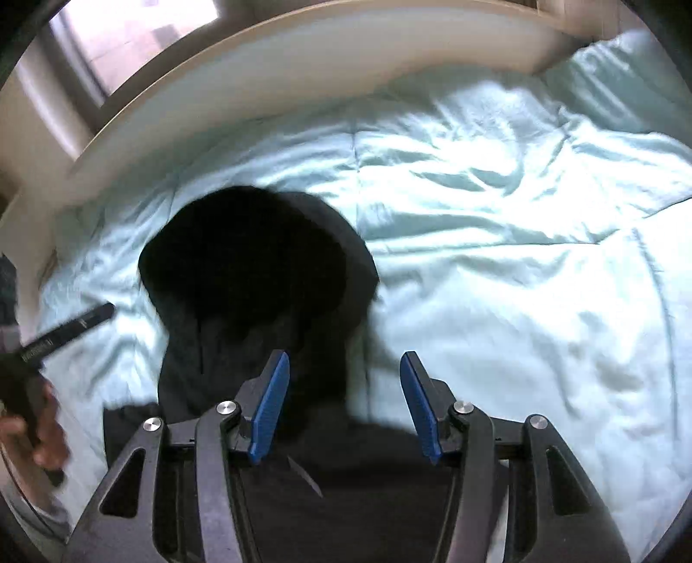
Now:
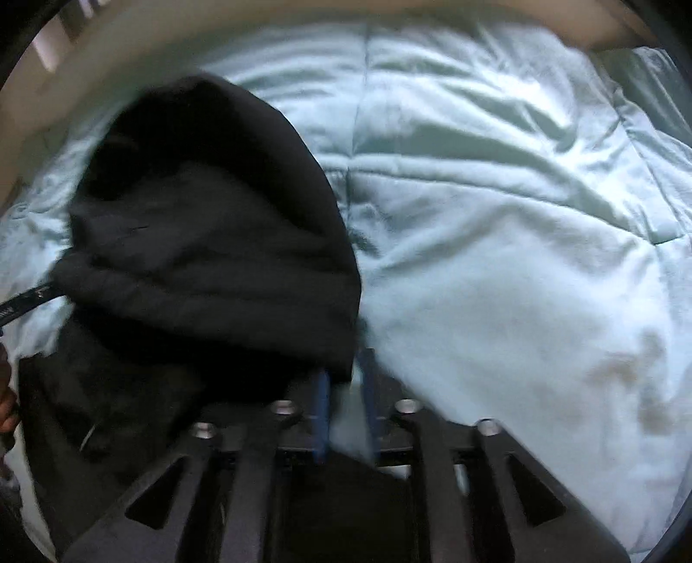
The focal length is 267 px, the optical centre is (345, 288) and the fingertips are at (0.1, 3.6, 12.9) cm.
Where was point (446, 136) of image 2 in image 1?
[415, 219]
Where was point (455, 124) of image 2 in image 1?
[421, 207]
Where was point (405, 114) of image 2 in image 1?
[387, 208]
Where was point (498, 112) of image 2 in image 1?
[452, 185]
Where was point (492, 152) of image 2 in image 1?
[446, 223]
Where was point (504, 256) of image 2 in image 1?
[458, 294]
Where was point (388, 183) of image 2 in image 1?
[382, 260]
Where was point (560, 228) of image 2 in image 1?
[499, 263]
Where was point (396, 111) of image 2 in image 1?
[381, 207]
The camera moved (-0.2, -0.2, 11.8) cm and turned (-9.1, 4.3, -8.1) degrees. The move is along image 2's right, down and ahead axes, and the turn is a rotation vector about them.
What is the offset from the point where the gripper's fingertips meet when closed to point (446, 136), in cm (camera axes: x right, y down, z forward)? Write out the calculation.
Same point in image 1: (415, 219)
Lens distortion: too large to triangulate
Depth ≈ 16.5 cm
Right of the camera ≈ 7.5 cm
Down from the camera ≈ -11.3 cm
Offset = (right, down, depth) − fingertips = (7.5, -11.3, 16.5) − (0.1, 3.6, 12.9) = (7.4, -14.9, 3.6) cm
Would closing now pinch that exact spot? no
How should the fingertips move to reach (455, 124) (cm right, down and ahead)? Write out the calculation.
Same point in image 1: (421, 207)
Lens distortion: too large to triangulate
Depth ≈ 16.7 cm
Right of the camera ≈ 8.6 cm
Down from the camera ≈ -12.9 cm
Offset = (right, down, depth) − fingertips = (8.6, -12.9, 16.7) − (0.1, 3.6, 12.9) = (8.5, -16.5, 3.8) cm
Would closing now pinch that exact spot? no
